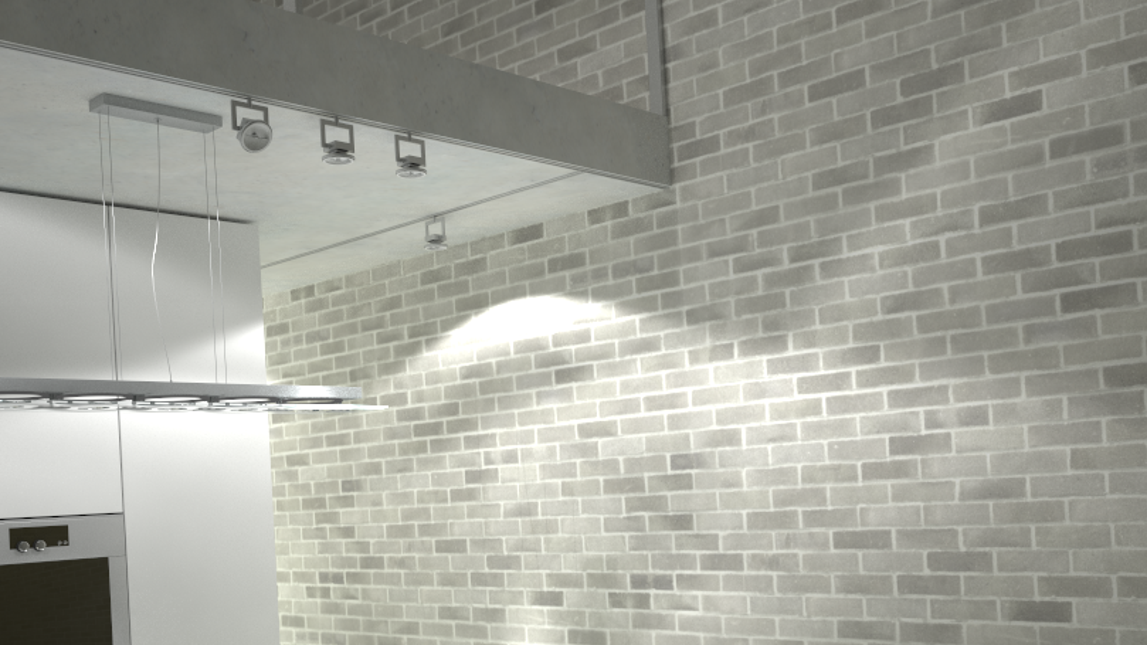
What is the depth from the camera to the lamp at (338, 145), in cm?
419.4
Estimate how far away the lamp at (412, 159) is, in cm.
441.7
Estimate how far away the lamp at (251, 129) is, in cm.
394.3
